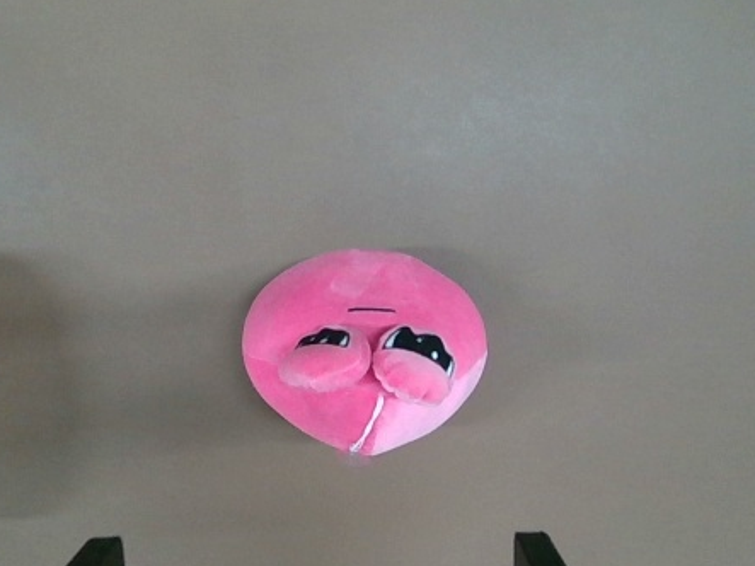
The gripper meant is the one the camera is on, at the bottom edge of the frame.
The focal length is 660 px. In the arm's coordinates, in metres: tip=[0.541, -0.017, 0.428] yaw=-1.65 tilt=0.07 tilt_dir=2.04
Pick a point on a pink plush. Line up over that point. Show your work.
Pink plush: at (365, 346)
Spot straight below the gripper: (370, 325)
Gap right in the image ≈ -0.001 m
Gap up in the image ≈ -0.008 m
Image right, in the arm's axes = (cos(yaw), sin(yaw)) = (cos(-1.65), sin(-1.65)) = (-0.079, -0.997)
Image up, in the arm's axes = (-sin(yaw), cos(yaw)) = (0.997, -0.079)
Move = gap right × image right + gap up × image up = -0.001 × (-0.079, -0.997) + (-0.008) × (0.997, -0.079) = (-0.008, 0.002) m
Target = tip + move = (0.541, -0.017) + (-0.008, 0.002) = (0.533, -0.015) m
Length of the move = √((-0.008)² + 0.002²) = 0.008 m
Lined up to begin with (within 0.02 m)? 0.008 < 0.02, so yes
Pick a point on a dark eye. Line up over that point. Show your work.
Dark eye: at (403, 338)
Spot straight below the gripper: (370, 325)
Gap right in the image ≈ 0.023 m
Gap up in the image ≈ -0.003 m
Image right, in the arm's axes = (cos(yaw), sin(yaw)) = (cos(-1.65), sin(-1.65)) = (-0.079, -0.997)
Image up, in the arm's axes = (-sin(yaw), cos(yaw)) = (0.997, -0.079)
Move = gap right × image right + gap up × image up = 0.023 × (-0.079, -0.997) + (-0.003) × (0.997, -0.079) = (-0.005, -0.023) m
Target = tip + move = (0.541, -0.017) + (-0.005, -0.023) = (0.536, -0.040) m
Length of the move = √((-0.005)² + (-0.023)²) = 0.024 m
Lined up to begin with (within 0.02 m)? 0.024 ≥ 0.02, so no
